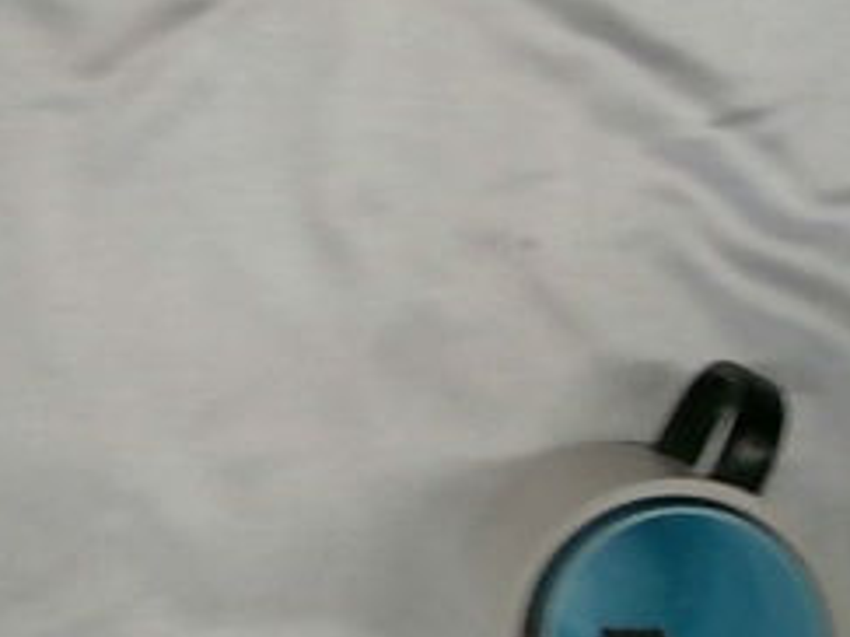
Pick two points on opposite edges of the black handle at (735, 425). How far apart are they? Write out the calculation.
True size ≈ 3.0 cm
Endpoints: (681, 401), (777, 444)
Size in the image = √((777 − 681)² + (444 − 401)²) = 105 px
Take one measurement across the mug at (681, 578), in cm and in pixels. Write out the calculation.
True size ≈ 8.0 cm
Endpoints: (513, 615), (800, 553)
Size in the image = √((800 − 513)² + (615 − 553)²) = 294 px
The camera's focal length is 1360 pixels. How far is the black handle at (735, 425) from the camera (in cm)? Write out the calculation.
Distance = focal length × true size / size in the image = 1360 × 3.0 / 105 = 38.9 cm
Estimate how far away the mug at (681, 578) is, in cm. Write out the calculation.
Distance = focal length × true size / size in the image = 1360 × 8.0 / 294 = 37.0 cm
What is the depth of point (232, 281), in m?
0.460
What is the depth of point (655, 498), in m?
0.370
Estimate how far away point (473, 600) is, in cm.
45.7
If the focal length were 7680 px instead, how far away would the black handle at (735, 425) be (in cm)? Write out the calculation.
Distance = focal length × true size / size in the image = 7680 × 3.0 / 105 = 219.4 cm
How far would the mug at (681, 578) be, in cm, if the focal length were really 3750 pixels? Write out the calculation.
Distance = focal length × true size / size in the image = 3750 × 8.0 / 294 = 102.0 cm
